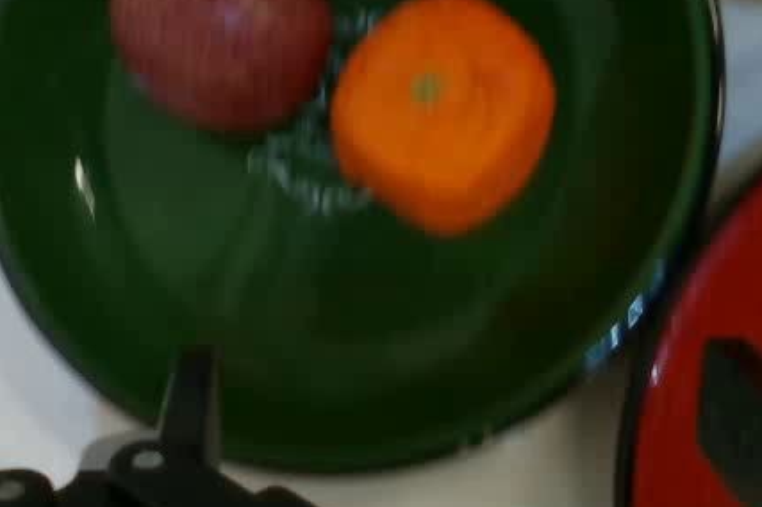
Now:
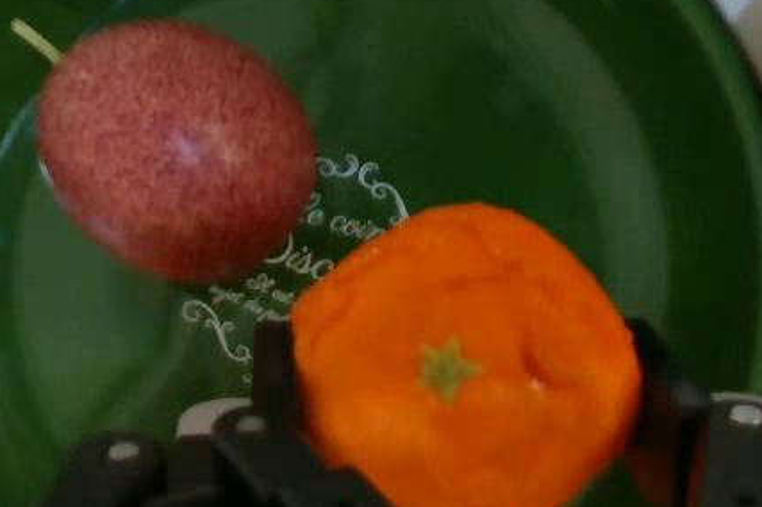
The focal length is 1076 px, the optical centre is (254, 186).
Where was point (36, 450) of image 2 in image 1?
[158, 288]
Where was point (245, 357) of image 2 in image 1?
[303, 187]
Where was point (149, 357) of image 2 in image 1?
[230, 200]
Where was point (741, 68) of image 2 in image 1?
out of view
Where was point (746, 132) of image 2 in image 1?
out of view
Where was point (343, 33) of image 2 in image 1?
out of view
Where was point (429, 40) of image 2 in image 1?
out of view
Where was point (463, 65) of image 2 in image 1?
out of view
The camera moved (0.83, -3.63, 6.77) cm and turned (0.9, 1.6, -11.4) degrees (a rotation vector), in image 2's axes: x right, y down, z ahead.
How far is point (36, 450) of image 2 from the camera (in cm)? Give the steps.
Same point in image 1: (158, 288)
Lens distortion: small
Corrected for the turn = (158, 288) rotated by (-0.9, -1.6, 11.4) degrees = (108, 281)
Disparity in y = 281 - 450 = -169 px
Pixels from centre = 281 - 186 = 95 px
Depth = (focal length * move down - pixels from centre * move ahead) / disparity = (1076 * (-3.63) - 95 * 6.77) / (-169) = (-3905.88 - 643.15) / (-169) = -4549.03 / (-169) = 26.9 cm
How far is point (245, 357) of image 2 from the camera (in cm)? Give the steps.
Same point in image 1: (303, 187)
Lens distortion: small
Corrected for the turn = (303, 187) rotated by (-0.9, -1.6, 11.4) degrees = (270, 210)
Disparity in y = 210 - 357 = -147 px
Pixels from centre = 210 - 186 = 24 px
Depth = (focal length * move down - pixels from centre * move ahead) / disparity = (1076 * (-3.63) - 24 * 6.77) / (-147) = (-3905.88 - 162.48) / (-147) = -4068.36 / (-147) = 27.7 cm
